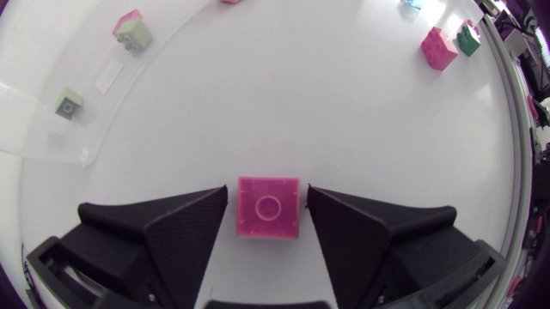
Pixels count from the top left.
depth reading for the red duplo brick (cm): 9.5
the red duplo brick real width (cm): 3.2
